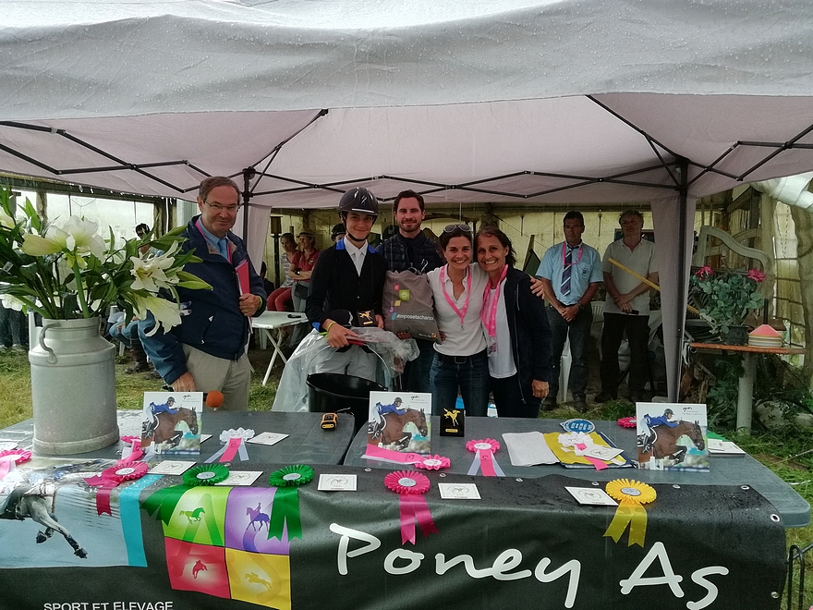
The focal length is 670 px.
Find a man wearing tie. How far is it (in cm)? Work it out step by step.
Pixel: (212, 309)
Edge pixels: (203, 390), (224, 177)
Size in pixels = sqrt((224 - 203)**2 + (390 - 177)**2) = 214 px
Physical size ~ 93.7 cm
Distance = focal length * physical size / size in pixels = 670 * 93.7 / 214 = 293.4 cm
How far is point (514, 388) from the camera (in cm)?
320.5
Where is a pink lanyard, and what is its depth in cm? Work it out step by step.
Pixel: (493, 309)
Edge pixels: (489, 335), (506, 264)
Size in pixels = sqrt((506 - 489)**2 + (335 - 264)**2) = 73 px
Physical size ~ 34.3 cm
Distance = focal length * physical size / size in pixels = 670 * 34.3 / 73 = 314.8 cm
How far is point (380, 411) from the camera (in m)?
2.249
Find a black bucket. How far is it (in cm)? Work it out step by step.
Pixel: (341, 395)
Edge pixels: (308, 388), (385, 391)
Size in pixels = sqrt((385 - 308)**2 + (391 - 388)**2) = 77 px
Physical size ~ 32.8 cm
Distance = focal length * physical size / size in pixels = 670 * 32.8 / 77 = 285.4 cm
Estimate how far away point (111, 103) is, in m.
1.987
